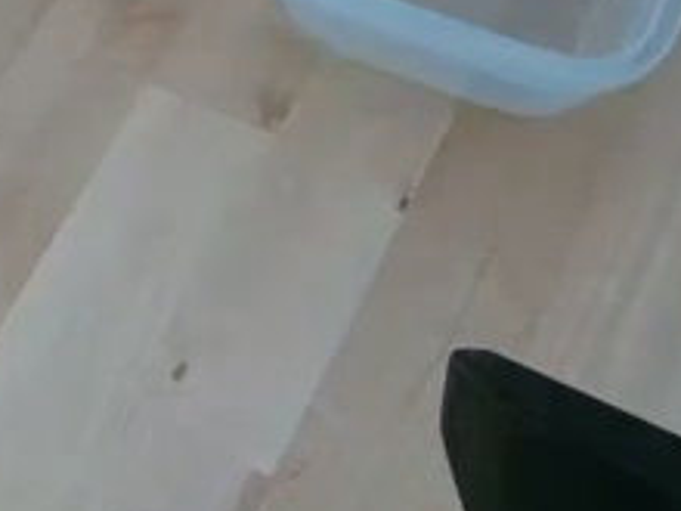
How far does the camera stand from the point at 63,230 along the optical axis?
1.006ft

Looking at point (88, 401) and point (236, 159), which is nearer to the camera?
point (88, 401)

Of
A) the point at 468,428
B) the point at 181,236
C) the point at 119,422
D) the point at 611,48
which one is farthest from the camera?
the point at 611,48

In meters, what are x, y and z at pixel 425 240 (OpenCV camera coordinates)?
(0.024, -0.005, 0.312)

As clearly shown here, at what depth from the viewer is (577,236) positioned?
0.32m

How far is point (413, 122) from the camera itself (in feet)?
1.07

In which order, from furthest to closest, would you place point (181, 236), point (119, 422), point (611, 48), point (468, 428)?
point (611, 48) → point (181, 236) → point (119, 422) → point (468, 428)

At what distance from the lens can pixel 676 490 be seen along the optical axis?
7.9cm

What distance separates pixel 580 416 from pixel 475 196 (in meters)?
0.23

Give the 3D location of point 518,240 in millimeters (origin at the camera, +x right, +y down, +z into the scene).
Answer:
(50, -5, 314)

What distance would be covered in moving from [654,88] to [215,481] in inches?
7.13

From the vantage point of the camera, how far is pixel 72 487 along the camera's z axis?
0.28 metres

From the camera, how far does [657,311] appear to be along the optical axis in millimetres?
308

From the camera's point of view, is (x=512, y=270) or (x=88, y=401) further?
(x=512, y=270)

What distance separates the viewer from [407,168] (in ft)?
1.05

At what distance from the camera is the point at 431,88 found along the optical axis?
1.089 feet

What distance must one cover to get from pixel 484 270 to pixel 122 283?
0.11 metres

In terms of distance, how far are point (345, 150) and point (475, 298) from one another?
0.06m

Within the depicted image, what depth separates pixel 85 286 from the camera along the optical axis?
0.30 meters

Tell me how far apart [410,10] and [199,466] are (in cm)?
14.3

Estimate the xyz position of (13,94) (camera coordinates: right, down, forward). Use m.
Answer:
(-0.109, -0.054, 0.324)

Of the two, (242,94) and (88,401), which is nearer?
(88,401)

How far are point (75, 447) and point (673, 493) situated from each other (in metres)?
0.23
